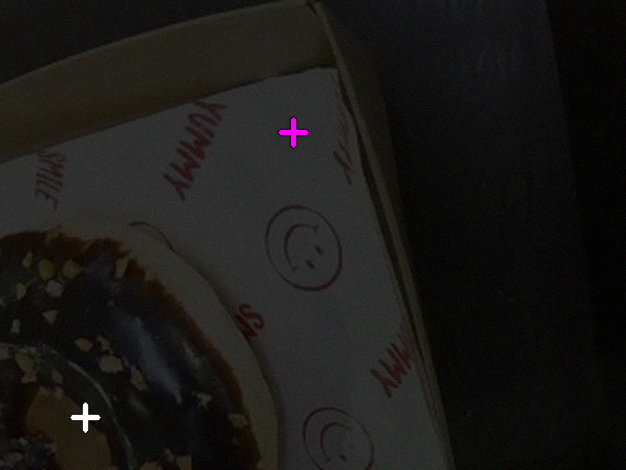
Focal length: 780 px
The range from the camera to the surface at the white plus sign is 153 mm.
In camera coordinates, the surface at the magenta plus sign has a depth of 149 mm.
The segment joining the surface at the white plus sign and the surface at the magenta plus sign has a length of 71 mm.
